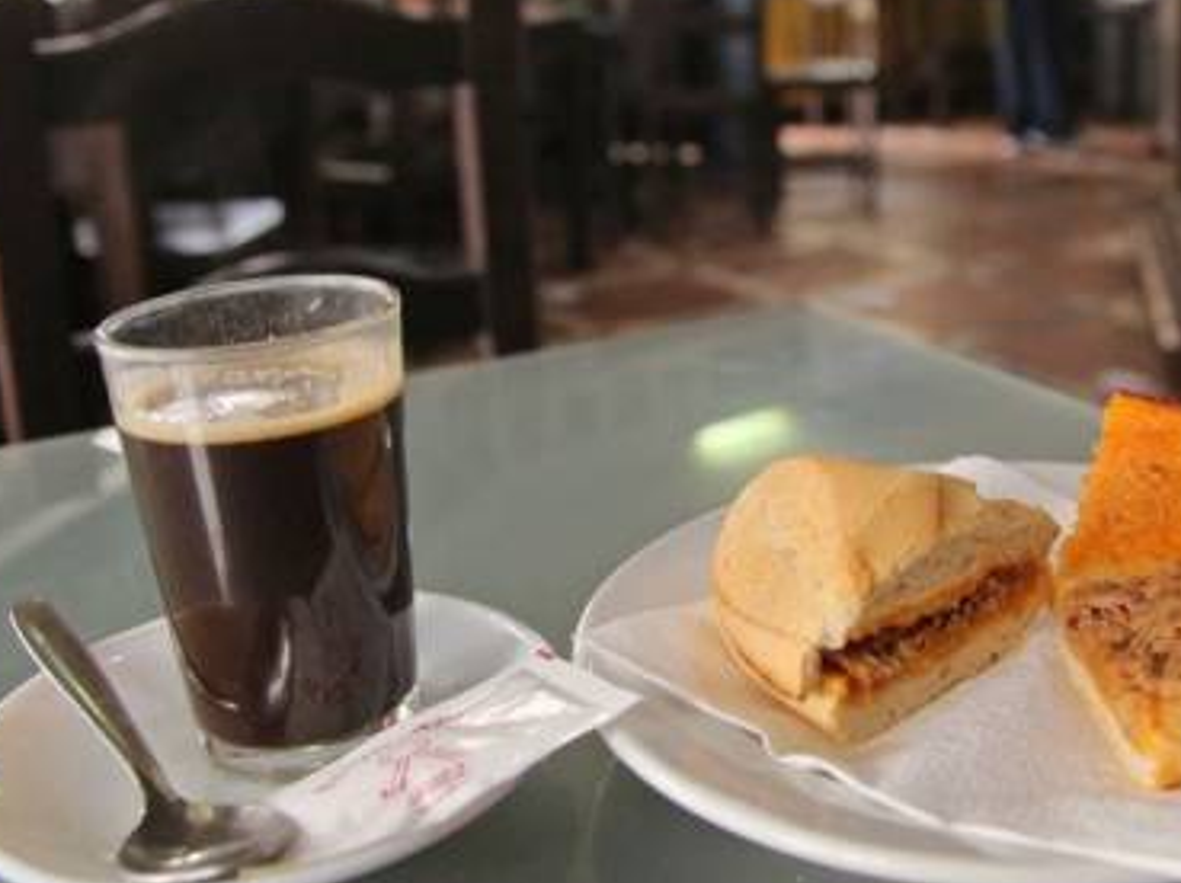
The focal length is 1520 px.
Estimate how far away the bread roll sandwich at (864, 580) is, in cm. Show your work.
Edges: (708, 597), (1049, 597)
Actual size ≈ 13.4 cm
Apparent size = 1049 - 708 = 341 px
Depth = focal length · actual size / apparent size = 1520 · 13.4 / 341 = 59.7 cm
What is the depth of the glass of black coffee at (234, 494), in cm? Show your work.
Edges: (208, 283), (328, 761)
Actual size ≈ 20.1 cm
Apparent size = √((328 - 208)² + (761 - 283)²) = 493 px
Depth = focal length · actual size / apparent size = 1520 · 20.1 / 493 = 62.0 cm
